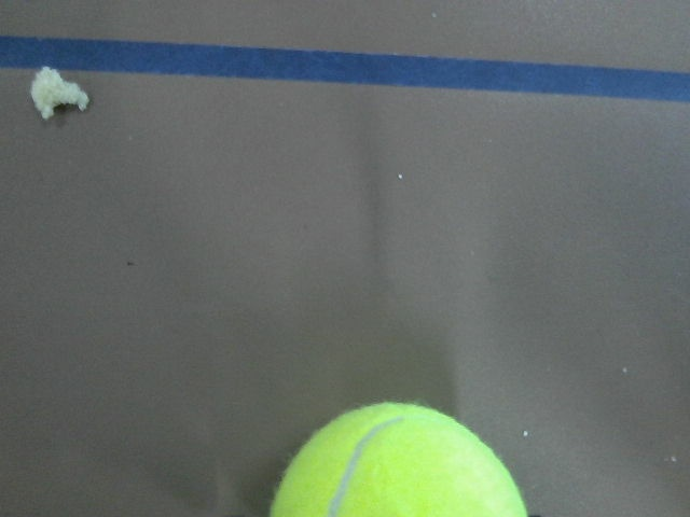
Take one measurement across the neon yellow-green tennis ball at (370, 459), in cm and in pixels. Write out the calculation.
True size ≈ 5.4 cm
Edges: (293, 459), (498, 459)
Size in the image = 498 - 293 = 205 px
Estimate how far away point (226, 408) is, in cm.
16.0
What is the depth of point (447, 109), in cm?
16.3
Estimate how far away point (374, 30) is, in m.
0.161
